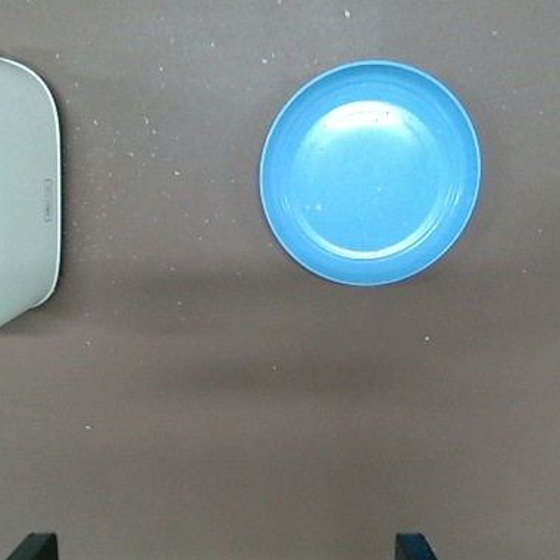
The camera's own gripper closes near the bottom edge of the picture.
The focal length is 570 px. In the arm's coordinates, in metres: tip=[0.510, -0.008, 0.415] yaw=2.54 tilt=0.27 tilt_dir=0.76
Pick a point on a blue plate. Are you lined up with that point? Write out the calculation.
Blue plate: at (369, 162)
Going straight down, the gripper lands at: (278, 245)
Error right in the image ≈ 0.087 m
Error up in the image ≈ 0.079 m
Image right, in the arm's axes = (cos(yaw), sin(yaw)) = (cos(2.54), sin(2.54)) = (-0.824, 0.566)
Image up, in the arm's axes = (-sin(yaw), cos(yaw)) = (-0.566, -0.824)
Move = error right × image right + error up × image up = 0.087 × (-0.824, 0.566) + 0.079 × (-0.566, -0.824) = (-0.116, -0.016) m
Goal = tip + move = (0.510, -0.008) + (-0.116, -0.016) = (0.394, -0.024) m
Distance to move = √((-0.116)² + (-0.016)²) = 0.117 m
Lined up (within 0.02 m)? 0.117 ≥ 0.02, so no
